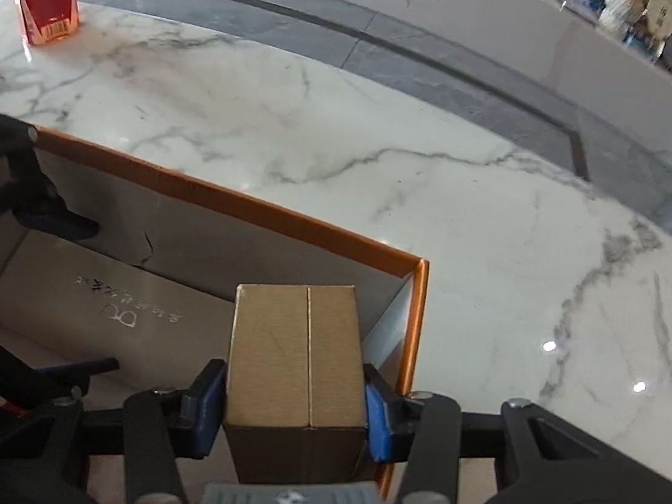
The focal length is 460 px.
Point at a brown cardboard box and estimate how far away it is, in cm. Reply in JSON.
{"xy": [295, 386], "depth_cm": 11.4}
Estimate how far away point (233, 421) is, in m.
0.11
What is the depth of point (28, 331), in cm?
22.6
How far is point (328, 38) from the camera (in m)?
1.26
